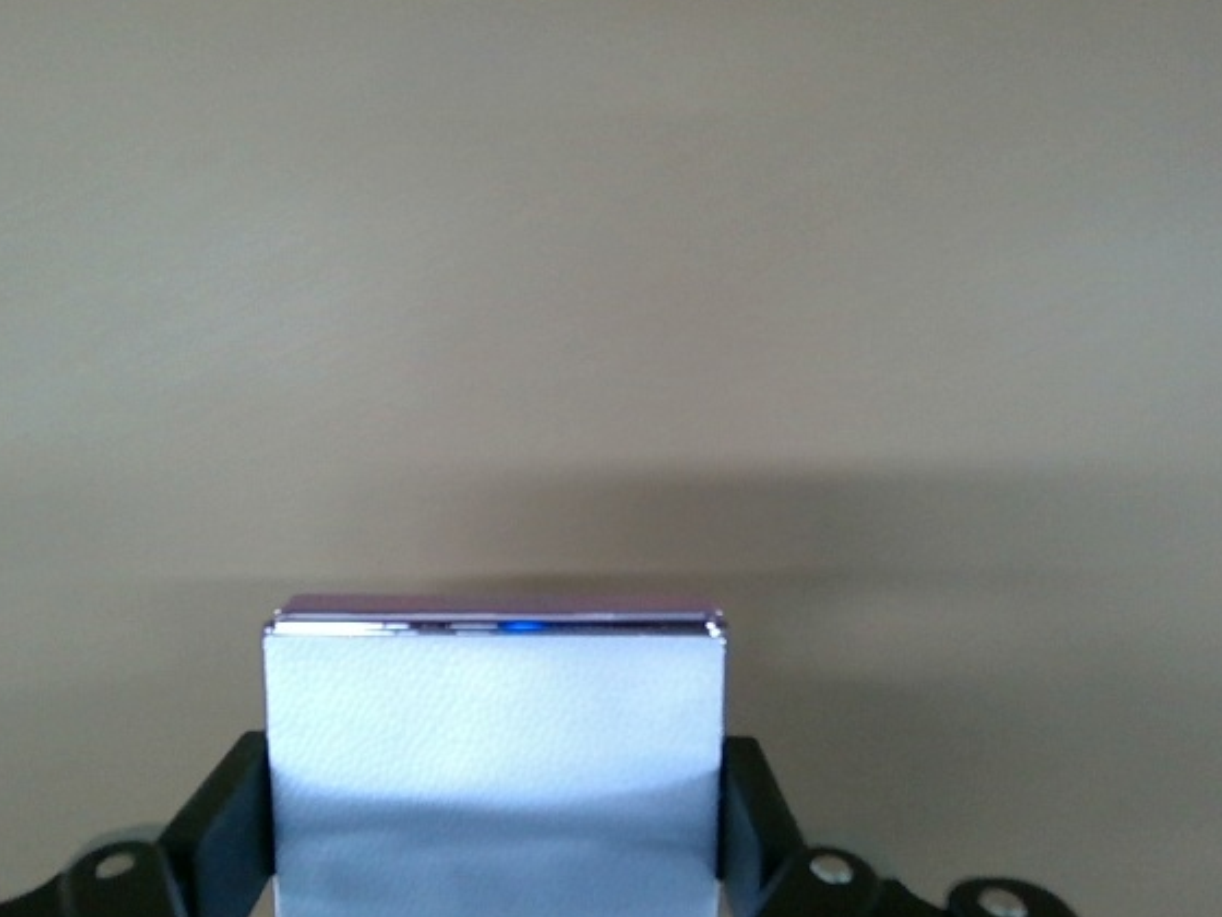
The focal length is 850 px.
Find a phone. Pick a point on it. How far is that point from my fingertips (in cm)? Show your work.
Where the fingertips would meet: pixel (508, 767), depth ≈ 16.4 cm
Phone: pixel (494, 767), depth ≈ 13.7 cm
Ahead = object depth - fingertip depth = 13.7 - 16.4 = -2.7 cm
Right of the fingertips ≈ -0.1 cm
Down from the fingertips ≈ -1.0 cm
Distance = √(ahead² + right² + down²) = √((-2.7)² + (-0.1)² + (-1.0)²) = 2.9 cm
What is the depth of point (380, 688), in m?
0.136
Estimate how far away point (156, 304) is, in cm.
20.7
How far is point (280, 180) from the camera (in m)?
0.205
